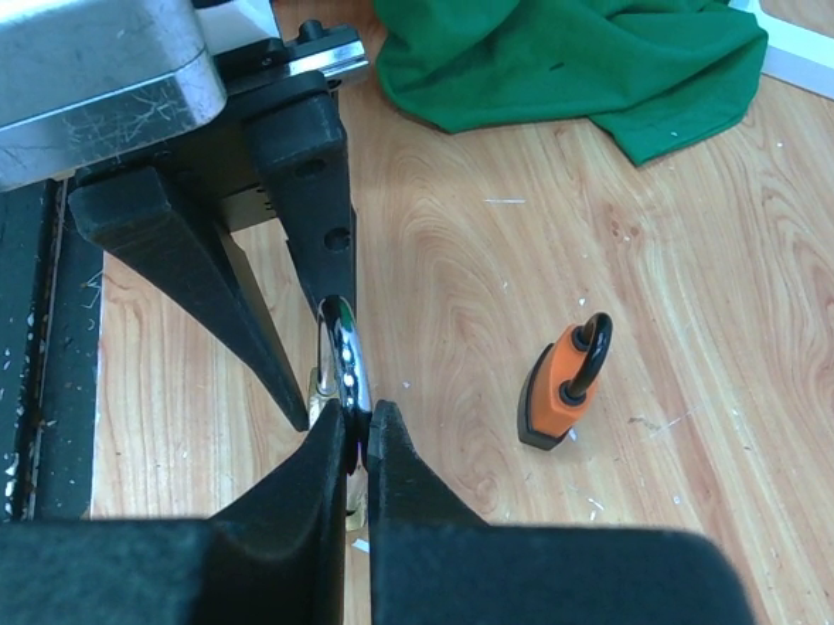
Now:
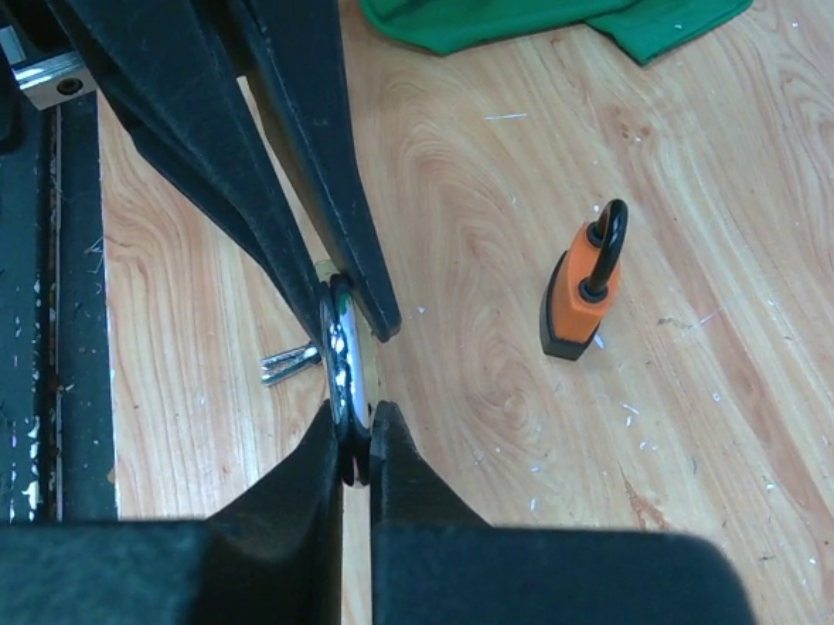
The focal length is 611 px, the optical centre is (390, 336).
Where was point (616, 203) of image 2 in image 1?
[602, 316]
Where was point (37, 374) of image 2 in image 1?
[21, 410]
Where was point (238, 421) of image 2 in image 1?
[218, 479]
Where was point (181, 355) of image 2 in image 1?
[168, 405]
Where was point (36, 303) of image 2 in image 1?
[28, 337]
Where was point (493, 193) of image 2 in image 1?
[486, 276]
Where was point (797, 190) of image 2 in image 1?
[769, 305]
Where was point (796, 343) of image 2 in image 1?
[755, 454]
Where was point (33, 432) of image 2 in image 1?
[11, 469]
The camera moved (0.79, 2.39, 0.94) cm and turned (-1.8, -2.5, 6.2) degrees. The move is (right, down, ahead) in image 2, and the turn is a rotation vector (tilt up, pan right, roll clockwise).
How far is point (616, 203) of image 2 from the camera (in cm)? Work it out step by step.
Same point in image 1: (602, 316)
Lens distortion: small
Without the rotation = (602, 316) rotated by (1.8, 2.5, -6.2) degrees = (628, 272)
Parallax in y = 272 - 203 = 69 px
Pixels from centre = 272 - 336 = -64 px
Depth = (focal length · move down - pixels from centre · move ahead) / parallax = (611 · 2.39 - (-64) · 0.94) / 69 = (1460.29 - (-60.16)) / 69 = 1520.45 / 69 = 22.0 cm
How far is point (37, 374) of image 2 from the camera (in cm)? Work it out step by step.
Same point in image 1: (21, 410)
Lens distortion: small
Without the rotation = (21, 410) rotated by (1.8, 2.5, -6.2) degrees = (67, 426)
Parallax in y = 426 - 374 = 52 px
Pixels from centre = 426 - 336 = 90 px
Depth = (focal length · move down - pixels from centre · move ahead) / parallax = (611 · 2.39 - 90 · 0.94) / 52 = (1460.29 - 84.6) / 52 = 1375.69 / 52 = 26.5 cm
